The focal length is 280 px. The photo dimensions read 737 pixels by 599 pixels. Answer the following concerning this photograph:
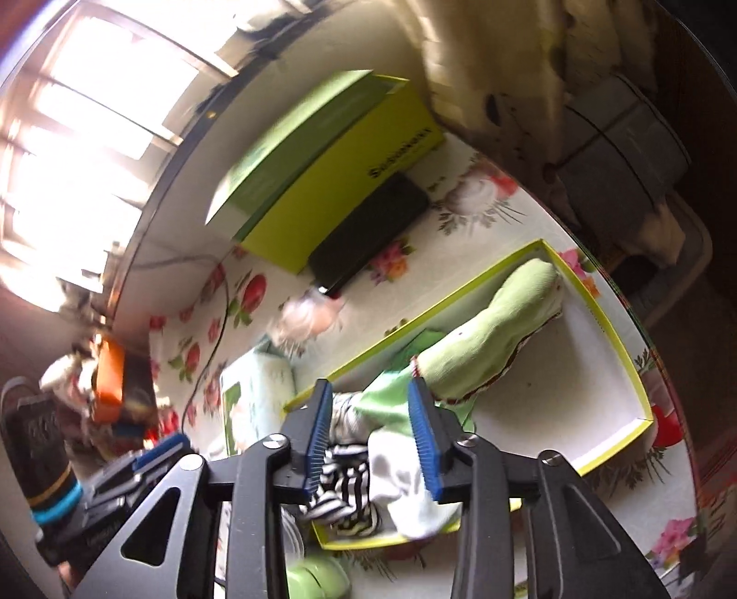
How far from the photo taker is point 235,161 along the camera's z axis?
377 mm

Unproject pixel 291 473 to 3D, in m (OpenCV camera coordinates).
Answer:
(-0.021, 0.044, 0.067)

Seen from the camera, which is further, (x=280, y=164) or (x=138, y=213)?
(x=138, y=213)

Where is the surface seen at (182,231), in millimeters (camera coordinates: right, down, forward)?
(-353, -155, 441)

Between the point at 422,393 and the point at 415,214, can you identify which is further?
the point at 415,214

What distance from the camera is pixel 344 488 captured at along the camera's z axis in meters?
0.20

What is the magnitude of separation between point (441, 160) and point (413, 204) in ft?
0.26

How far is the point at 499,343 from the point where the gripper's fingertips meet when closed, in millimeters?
83

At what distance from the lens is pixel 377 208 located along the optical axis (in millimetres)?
313

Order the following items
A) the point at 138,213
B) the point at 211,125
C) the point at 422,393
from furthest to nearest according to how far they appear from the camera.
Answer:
the point at 138,213, the point at 211,125, the point at 422,393

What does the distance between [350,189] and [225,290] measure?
13.69 inches

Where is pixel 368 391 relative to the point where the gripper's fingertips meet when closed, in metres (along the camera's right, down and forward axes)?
(-0.001, 0.026, 0.090)

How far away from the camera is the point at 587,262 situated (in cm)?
16.7

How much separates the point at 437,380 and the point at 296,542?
0.644ft

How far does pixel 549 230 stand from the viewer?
19.5 centimetres

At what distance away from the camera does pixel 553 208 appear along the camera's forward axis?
35.1cm

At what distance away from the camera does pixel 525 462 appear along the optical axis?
0.07 metres

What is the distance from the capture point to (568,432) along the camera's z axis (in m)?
0.15

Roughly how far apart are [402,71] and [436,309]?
12.67 inches

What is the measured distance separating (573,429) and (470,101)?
0.34m

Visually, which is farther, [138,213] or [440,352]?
[138,213]

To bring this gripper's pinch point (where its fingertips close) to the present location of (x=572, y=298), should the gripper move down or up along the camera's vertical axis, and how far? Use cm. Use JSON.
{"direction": "up", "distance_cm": 4.7}

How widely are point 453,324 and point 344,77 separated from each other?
29.7 centimetres

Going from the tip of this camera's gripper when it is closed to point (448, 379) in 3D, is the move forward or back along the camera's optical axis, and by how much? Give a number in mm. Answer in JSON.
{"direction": "forward", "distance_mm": 37}

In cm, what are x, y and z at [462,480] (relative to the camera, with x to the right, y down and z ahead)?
(2.5, 4.5, 6.3)

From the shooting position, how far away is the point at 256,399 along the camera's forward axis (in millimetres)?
262

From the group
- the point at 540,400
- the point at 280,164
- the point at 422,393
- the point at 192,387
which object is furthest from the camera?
the point at 192,387
